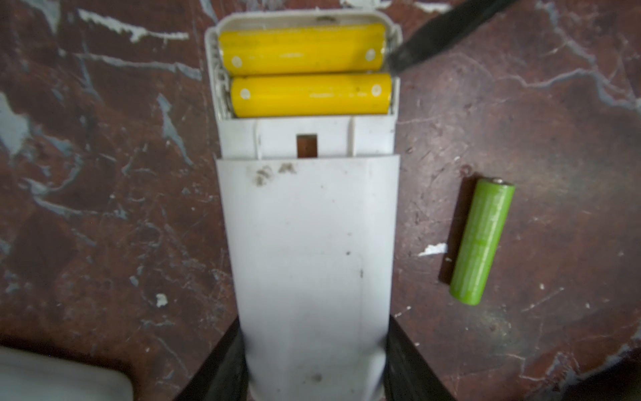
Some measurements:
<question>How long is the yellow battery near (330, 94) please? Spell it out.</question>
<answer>four centimetres</answer>
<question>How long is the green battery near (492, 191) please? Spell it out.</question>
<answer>four centimetres</answer>
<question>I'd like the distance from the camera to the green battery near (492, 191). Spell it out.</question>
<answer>seven centimetres</answer>
